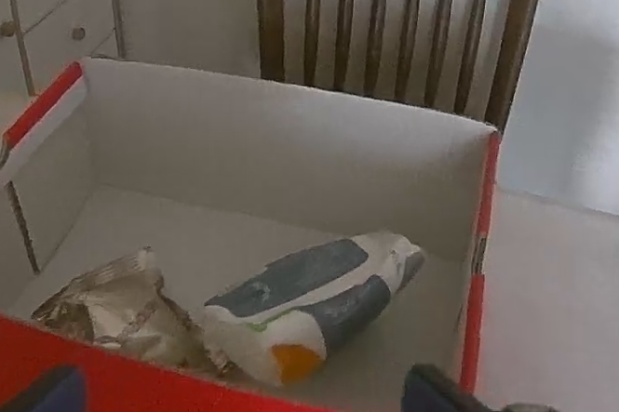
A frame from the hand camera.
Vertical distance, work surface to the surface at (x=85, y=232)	0 millimetres
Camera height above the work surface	335 millimetres
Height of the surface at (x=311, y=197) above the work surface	31 millimetres
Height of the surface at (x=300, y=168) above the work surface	53 millimetres
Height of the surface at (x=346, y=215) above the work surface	22 millimetres
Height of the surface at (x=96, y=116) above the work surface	66 millimetres
